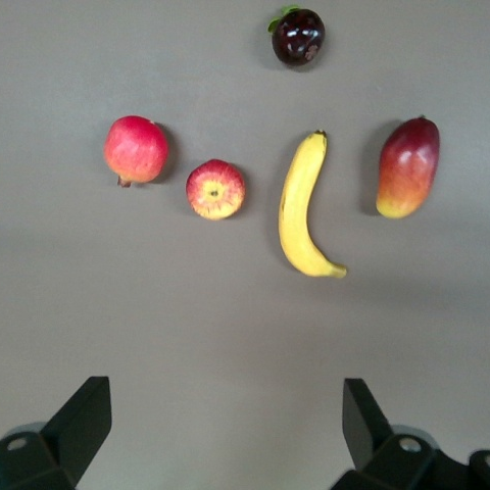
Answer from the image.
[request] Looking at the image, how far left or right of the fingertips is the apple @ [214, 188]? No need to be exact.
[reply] 33 millimeters left
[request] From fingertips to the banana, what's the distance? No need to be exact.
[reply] 359 millimeters
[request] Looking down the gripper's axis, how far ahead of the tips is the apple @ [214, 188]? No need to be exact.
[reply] 316 millimeters
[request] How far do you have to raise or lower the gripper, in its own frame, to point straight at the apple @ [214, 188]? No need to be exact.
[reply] 107 millimeters up
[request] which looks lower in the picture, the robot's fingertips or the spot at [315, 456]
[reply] the spot at [315, 456]
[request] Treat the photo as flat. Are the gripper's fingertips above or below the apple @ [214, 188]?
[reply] below
